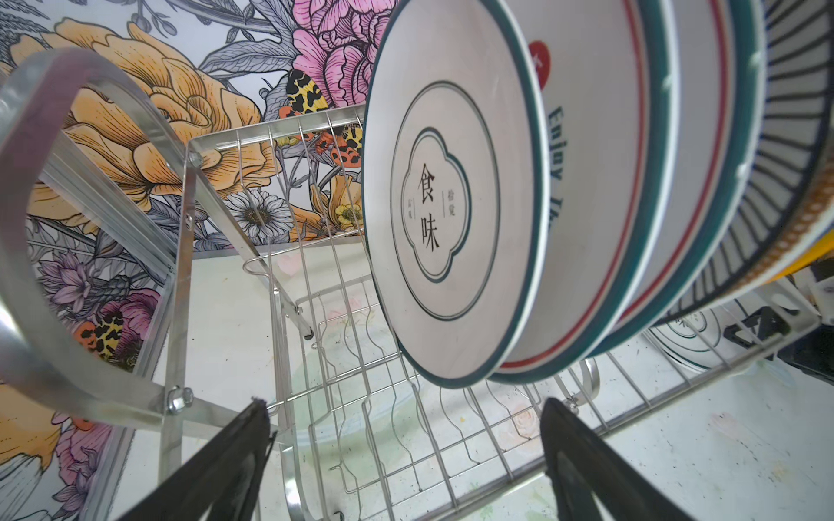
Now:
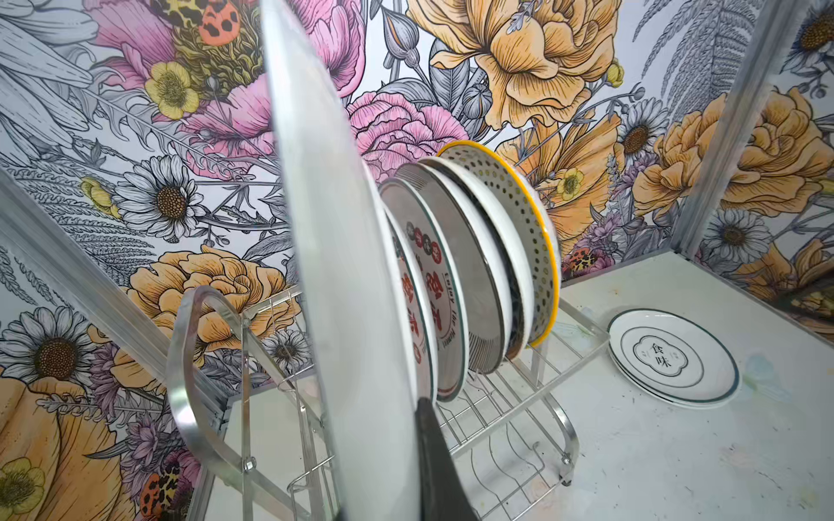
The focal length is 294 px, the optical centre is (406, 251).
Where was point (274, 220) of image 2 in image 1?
[252, 12]
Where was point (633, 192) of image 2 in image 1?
hidden
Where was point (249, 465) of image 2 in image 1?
[178, 404]
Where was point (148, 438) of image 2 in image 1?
[75, 282]
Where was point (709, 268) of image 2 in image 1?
hidden
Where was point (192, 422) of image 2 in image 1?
[11, 341]
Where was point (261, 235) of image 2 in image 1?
[229, 35]
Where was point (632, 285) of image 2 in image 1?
hidden
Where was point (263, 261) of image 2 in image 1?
[232, 82]
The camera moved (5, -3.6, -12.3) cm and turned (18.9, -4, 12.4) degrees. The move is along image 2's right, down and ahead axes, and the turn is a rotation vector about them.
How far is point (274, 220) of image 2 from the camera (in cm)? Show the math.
Same point in image 1: (252, 12)
Lens distortion: small, but non-square pixels can throw off triangulation
Depth by eye ≈ 50.1 cm
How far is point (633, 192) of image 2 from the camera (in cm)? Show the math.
Same point in image 1: hidden, so can't triangulate
Depth by eye ≈ 65.4 cm
